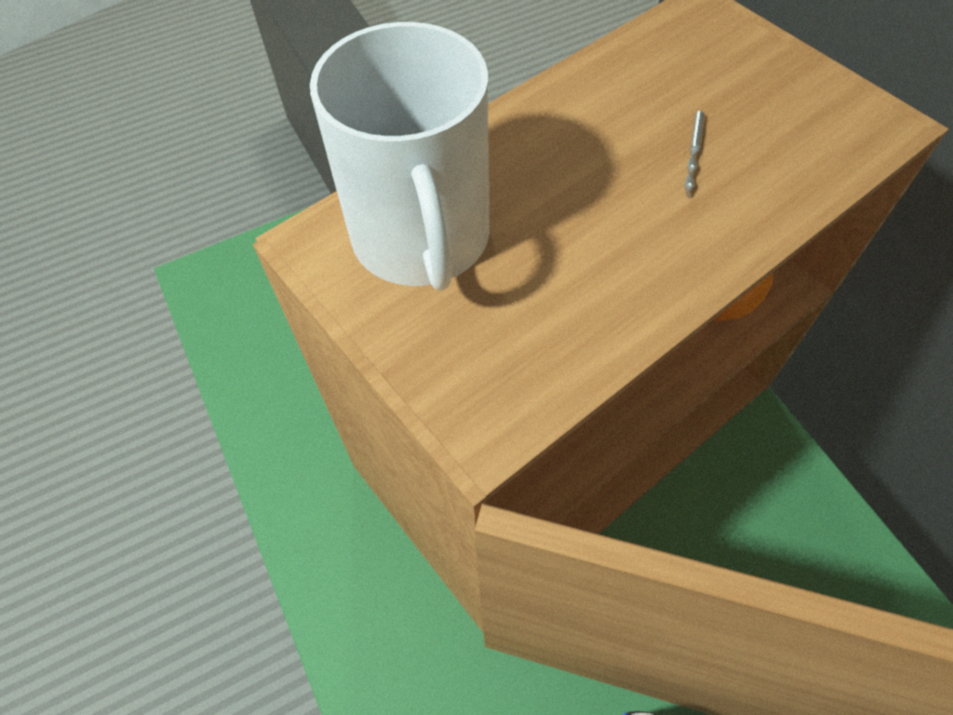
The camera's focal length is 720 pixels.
Question: Please tell me whether the mug @ column 388, row 170 or point column 257, row 183 is farther from the camera.
Answer: Point column 257, row 183.

Question: How far are point column 80, row 524 and the mug @ column 388, row 170 from each other?
Answer: 57.5 inches.

Question: Is point column 80, row 524 or point column 215, row 55 the nearer one?
Answer: Point column 80, row 524.

Question: Quick one: depth of point column 582, row 401?
Answer: 15.1 inches.

